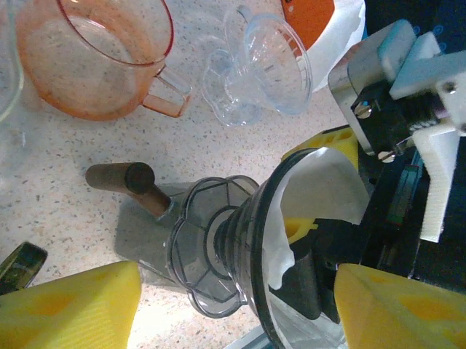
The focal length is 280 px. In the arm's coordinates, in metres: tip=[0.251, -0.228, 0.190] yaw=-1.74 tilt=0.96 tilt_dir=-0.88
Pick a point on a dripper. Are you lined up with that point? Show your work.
Dripper: at (263, 72)
Where the gripper would land if it went straight down: (84, 248)
Offset right in the image ≈ 0.164 m
Offset up in the image ≈ 0.200 m
Image right, in the arm's axes = (cos(yaw), sin(yaw)) = (cos(-1.74), sin(-1.74)) = (-0.168, -0.986)
Image up, in the arm's axes = (-sin(yaw), cos(yaw)) = (0.986, -0.168)
Move = offset right × image right + offset up × image up = 0.164 × (-0.168, -0.986) + 0.200 × (0.986, -0.168) = (0.170, -0.195) m
Target = tip + move = (0.251, -0.228) + (0.170, -0.195) = (0.421, -0.423) m
Length of the move = √(0.170² + (-0.195)²) = 0.259 m
Lined up (within 0.02 m)? 0.259 ≥ 0.02, so no
